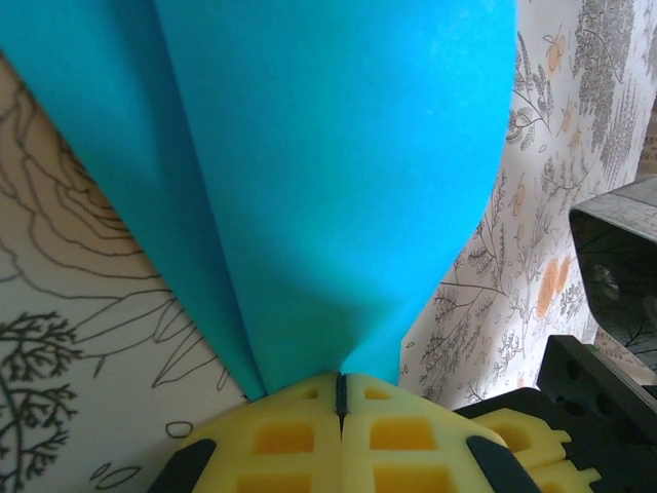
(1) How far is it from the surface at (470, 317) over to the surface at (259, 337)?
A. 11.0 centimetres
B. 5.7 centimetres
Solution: A
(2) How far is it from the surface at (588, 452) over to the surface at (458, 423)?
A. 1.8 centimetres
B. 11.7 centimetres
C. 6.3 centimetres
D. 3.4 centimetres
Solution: C
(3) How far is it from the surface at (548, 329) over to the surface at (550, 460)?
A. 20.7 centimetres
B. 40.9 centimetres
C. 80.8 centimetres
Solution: A
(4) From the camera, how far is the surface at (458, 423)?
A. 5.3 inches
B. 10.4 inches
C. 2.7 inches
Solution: C
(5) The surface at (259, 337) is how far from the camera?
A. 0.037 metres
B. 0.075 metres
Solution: B
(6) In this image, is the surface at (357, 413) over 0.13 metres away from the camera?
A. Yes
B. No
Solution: B
